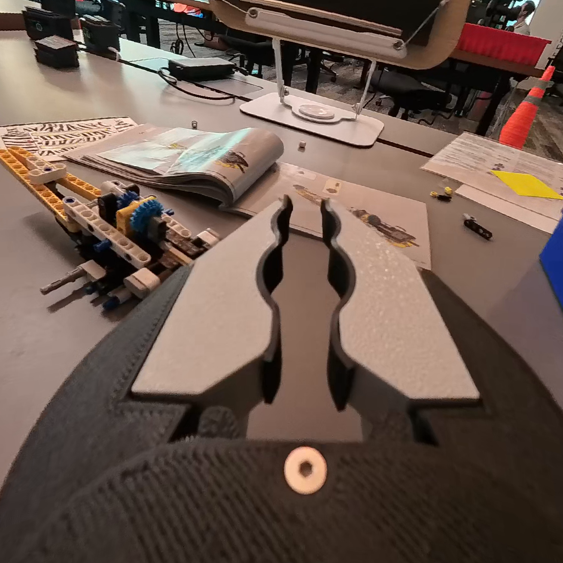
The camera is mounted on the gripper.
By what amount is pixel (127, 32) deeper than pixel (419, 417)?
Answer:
About 86.8 in
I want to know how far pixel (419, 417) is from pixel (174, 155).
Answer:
About 14.5 in
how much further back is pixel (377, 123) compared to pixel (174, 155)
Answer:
About 8.3 in
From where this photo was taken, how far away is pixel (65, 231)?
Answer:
About 10.4 in
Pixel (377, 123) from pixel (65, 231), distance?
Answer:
About 20.4 in
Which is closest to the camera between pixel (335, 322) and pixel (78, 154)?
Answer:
Pixel (335, 322)
